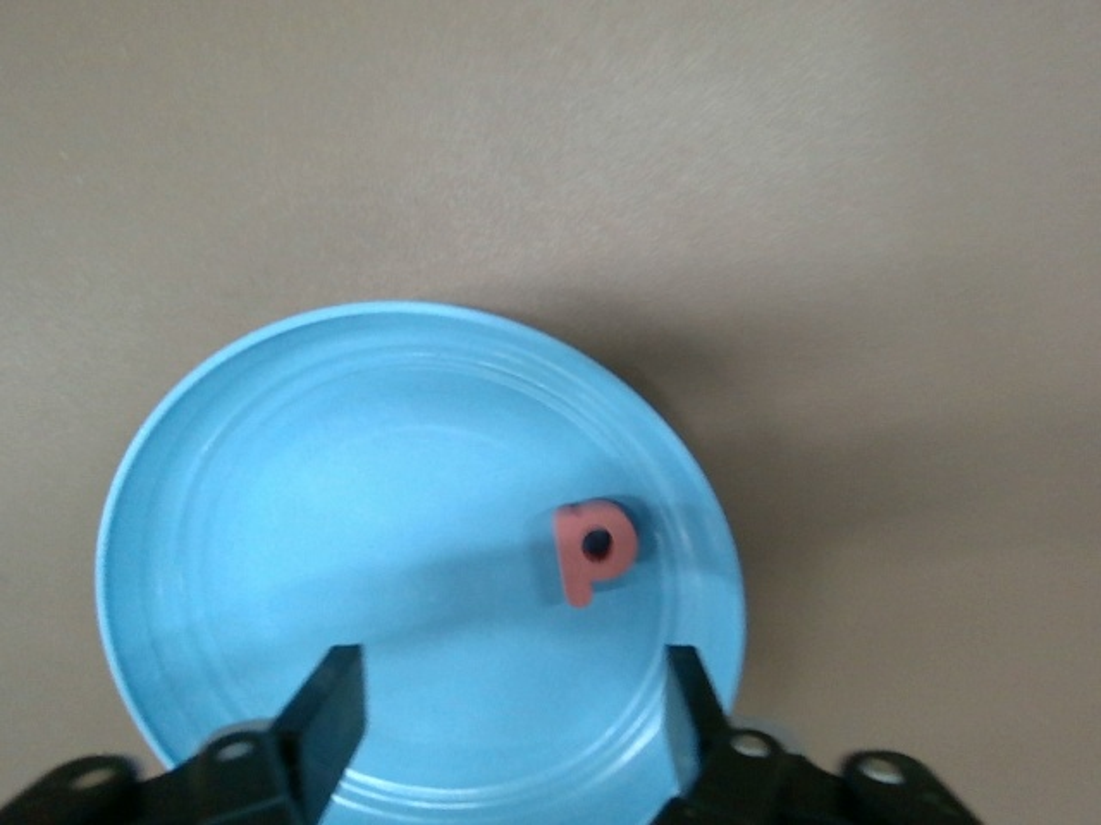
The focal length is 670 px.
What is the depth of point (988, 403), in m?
0.20
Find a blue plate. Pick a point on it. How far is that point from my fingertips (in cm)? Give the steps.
Where the fingertips would meet: pixel (514, 671), depth: about 16.4 cm
Blue plate: pixel (353, 480), depth: about 21.2 cm
Ahead = object depth - fingertip depth = 21.2 - 16.4 = 4.8 cm
Right of the fingertips: about -5.4 cm
Down from the fingertips: about -4.3 cm
Total distance = sqrt(ahead^2 + right^2 + down^2) = sqrt(4.8^2 + (-5.4)^2 + (-4.3)^2) = 8.4 cm
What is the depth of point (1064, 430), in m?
0.20
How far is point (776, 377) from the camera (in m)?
0.20
